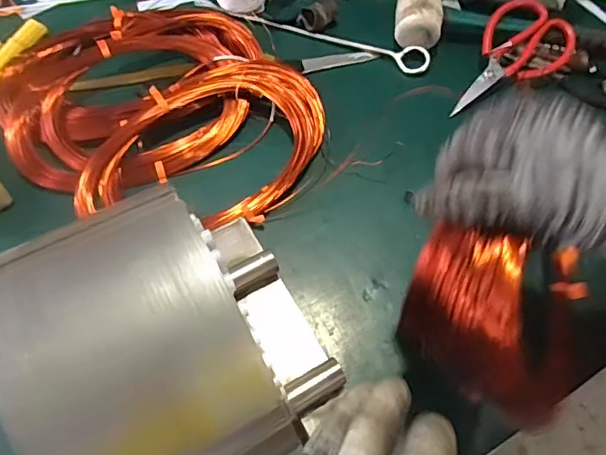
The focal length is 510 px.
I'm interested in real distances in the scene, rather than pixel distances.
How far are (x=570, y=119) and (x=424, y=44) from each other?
275 millimetres

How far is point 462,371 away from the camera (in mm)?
286

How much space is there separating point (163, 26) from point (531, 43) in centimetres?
37.0

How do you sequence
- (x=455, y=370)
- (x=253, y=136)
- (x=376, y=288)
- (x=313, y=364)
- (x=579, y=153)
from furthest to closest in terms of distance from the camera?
1. (x=253, y=136)
2. (x=376, y=288)
3. (x=313, y=364)
4. (x=455, y=370)
5. (x=579, y=153)

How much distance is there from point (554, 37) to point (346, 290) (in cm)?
34.7

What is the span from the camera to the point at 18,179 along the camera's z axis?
0.459 metres

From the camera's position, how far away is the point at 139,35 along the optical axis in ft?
1.585

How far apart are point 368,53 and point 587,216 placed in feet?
1.077

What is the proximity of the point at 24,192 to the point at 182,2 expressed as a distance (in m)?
0.265

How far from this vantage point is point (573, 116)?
260mm

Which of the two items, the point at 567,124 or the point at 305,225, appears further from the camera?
the point at 305,225

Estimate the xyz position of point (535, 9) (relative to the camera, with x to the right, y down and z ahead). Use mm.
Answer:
(241, -226, 500)

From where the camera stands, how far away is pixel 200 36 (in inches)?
19.42

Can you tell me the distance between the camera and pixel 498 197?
25.5cm

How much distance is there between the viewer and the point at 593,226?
252 millimetres

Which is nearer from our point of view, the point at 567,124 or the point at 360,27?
the point at 567,124

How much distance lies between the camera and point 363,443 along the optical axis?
19.9cm

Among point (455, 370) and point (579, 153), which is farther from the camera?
point (455, 370)

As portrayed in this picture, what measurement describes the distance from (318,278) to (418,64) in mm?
253

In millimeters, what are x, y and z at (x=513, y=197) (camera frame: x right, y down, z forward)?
(107, -15, 252)

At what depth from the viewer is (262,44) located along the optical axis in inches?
19.95

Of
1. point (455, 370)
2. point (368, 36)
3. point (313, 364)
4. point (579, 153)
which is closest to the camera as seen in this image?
point (579, 153)

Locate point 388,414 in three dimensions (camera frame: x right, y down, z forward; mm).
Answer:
(34, 74, 205)
